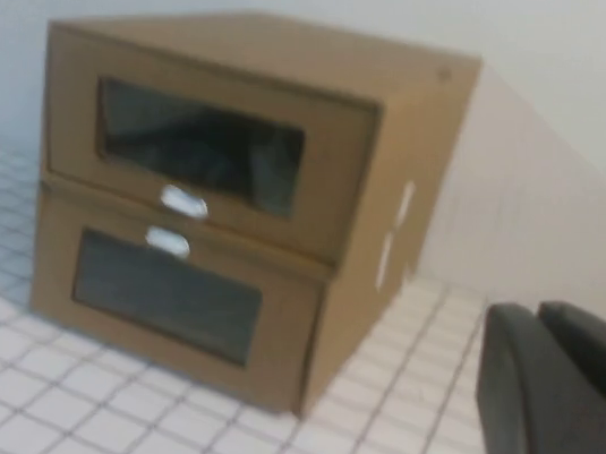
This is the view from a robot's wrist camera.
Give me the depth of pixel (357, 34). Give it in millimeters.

Estimated at 758 millimeters.

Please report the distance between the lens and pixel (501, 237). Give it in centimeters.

78.9 centimeters from the camera.

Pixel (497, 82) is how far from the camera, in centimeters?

Pixel (497, 82) sits about 73.2 centimeters away.

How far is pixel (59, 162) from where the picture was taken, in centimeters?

I'd say 56.1 centimeters.

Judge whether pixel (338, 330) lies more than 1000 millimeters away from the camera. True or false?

false

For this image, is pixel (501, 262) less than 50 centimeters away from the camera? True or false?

false

